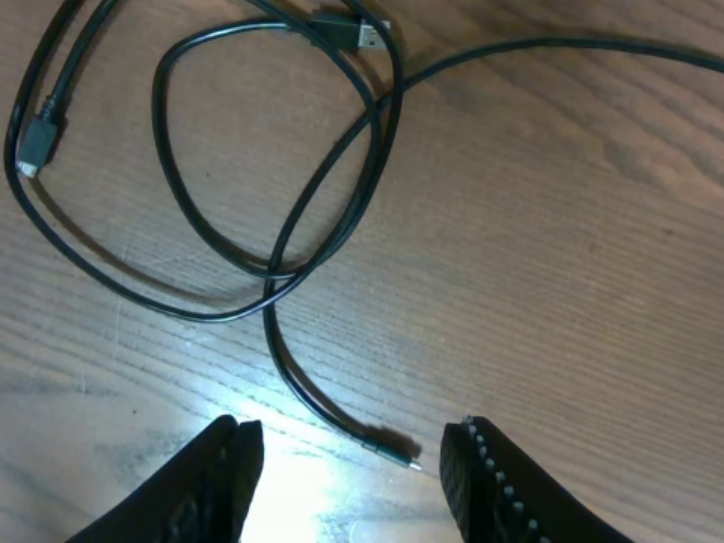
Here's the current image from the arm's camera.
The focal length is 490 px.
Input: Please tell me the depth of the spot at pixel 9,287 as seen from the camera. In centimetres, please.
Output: 22.2 centimetres
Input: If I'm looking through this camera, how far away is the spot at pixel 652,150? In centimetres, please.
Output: 23.0 centimetres
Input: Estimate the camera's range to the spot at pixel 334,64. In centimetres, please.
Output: 21.5 centimetres
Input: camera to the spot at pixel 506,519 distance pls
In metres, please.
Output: 0.071 metres
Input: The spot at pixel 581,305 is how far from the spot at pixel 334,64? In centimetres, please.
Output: 16.3 centimetres
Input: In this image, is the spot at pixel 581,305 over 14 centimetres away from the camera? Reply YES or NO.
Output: YES
